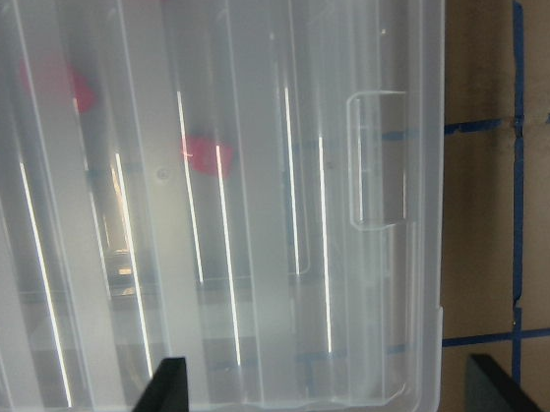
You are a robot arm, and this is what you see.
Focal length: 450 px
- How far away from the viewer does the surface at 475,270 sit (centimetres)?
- Roughly 48.0cm
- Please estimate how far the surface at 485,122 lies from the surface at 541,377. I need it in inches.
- Roughly 12.0in
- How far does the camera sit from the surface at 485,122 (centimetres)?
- Roughly 44.0cm
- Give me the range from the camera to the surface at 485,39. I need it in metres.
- Roughly 0.421m
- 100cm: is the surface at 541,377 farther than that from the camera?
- No
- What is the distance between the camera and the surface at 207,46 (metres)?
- Roughly 0.308m
